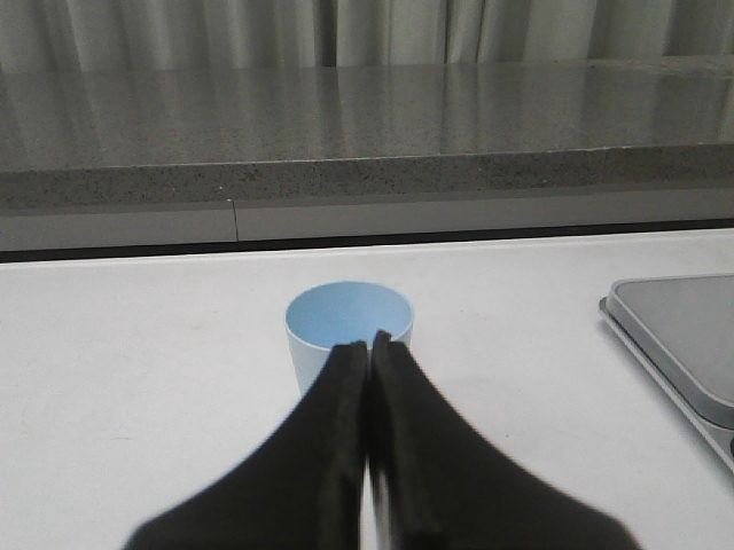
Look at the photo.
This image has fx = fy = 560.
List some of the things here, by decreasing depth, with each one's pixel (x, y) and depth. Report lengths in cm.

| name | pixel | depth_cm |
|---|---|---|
| silver metal kitchen scale | [680, 330] | 38.4 |
| light blue cup | [321, 317] | 36.4 |

